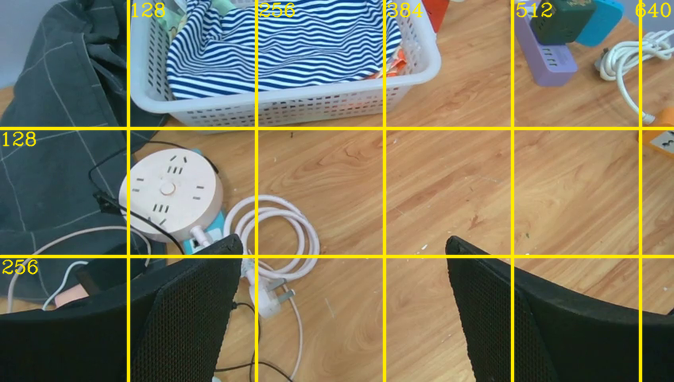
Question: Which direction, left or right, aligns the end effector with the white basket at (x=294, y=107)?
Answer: left

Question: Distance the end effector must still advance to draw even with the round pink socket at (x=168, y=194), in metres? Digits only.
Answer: 0.146

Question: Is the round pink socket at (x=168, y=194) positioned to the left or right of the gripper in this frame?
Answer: left

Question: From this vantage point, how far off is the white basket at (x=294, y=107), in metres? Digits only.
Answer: 0.410

